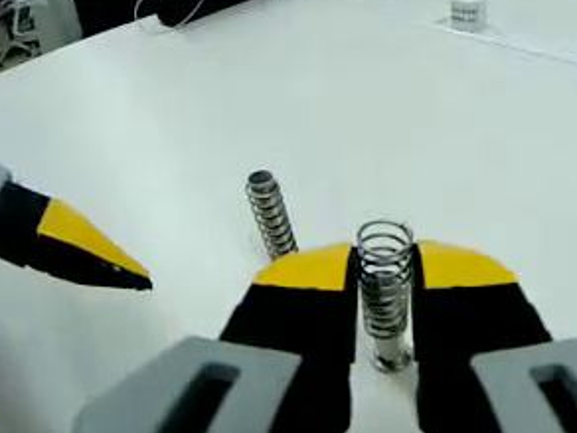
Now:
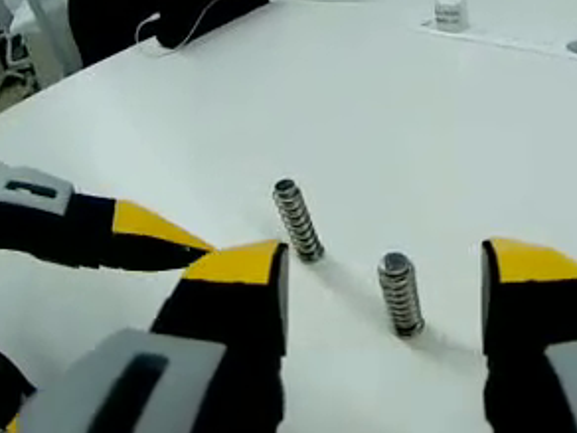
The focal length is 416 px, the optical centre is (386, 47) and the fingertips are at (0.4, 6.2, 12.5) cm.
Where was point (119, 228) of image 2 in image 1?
[45, 230]
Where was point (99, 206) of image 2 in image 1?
[31, 202]
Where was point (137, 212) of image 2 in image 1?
[68, 216]
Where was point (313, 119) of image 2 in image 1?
[307, 109]
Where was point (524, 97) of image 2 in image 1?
[543, 105]
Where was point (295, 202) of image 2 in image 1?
[271, 198]
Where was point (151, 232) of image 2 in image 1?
[75, 240]
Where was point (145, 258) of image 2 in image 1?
[69, 266]
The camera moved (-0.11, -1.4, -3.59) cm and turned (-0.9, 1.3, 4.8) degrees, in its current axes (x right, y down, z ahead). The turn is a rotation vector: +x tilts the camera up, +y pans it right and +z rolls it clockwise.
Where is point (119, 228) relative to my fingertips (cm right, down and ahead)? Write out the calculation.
Match in image 1: (45, 230)
Lens distortion: too large to triangulate
Depth by eye ≈ 13.1 cm
Right of the camera ≈ -10.8 cm
Down from the camera ≈ 7.3 cm
Offset = (right, down, depth) − fingertips = (-10.8, 7.3, 13.1) − (0.4, 6.2, 12.5) = (-11.2, 1.1, 0.6) cm
Between the fingers? no
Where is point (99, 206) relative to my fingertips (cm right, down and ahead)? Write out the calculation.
Match in image 1: (31, 202)
Lens distortion: too large to triangulate
Depth by eye ≈ 13.5 cm
Right of the camera ≈ -12.1 cm
Down from the camera ≈ 6.7 cm
Offset = (right, down, depth) − fingertips = (-12.1, 6.7, 13.5) − (0.4, 6.2, 12.5) = (-12.5, 0.5, 1.0) cm
Between the fingers? no
